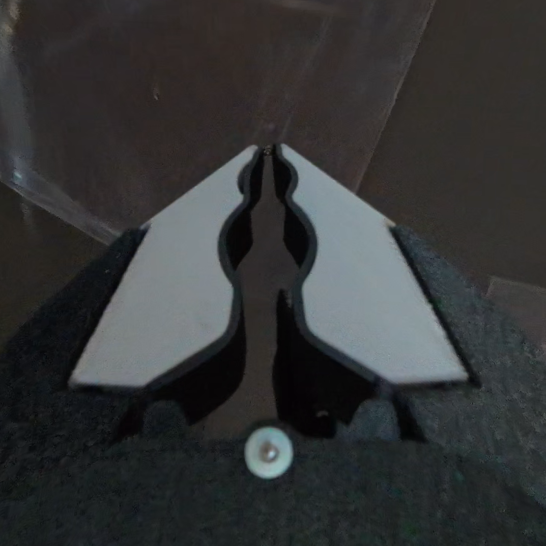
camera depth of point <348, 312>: 78 millimetres
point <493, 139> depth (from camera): 173 millimetres
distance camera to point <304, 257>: 103 millimetres
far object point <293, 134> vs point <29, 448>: point <293, 134>
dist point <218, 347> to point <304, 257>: 39 millimetres
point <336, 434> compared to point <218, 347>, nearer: point <218, 347>
